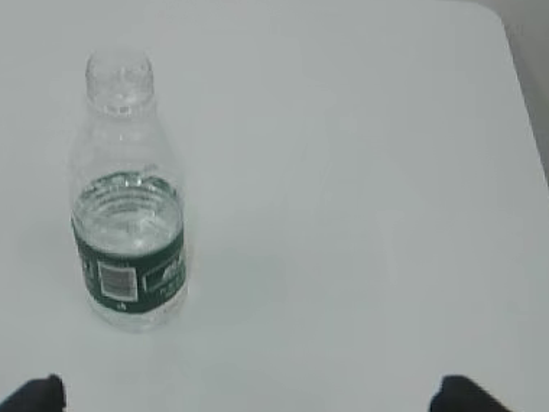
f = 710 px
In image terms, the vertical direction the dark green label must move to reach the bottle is up.
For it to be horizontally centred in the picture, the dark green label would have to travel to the right.
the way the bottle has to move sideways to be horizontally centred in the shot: right.
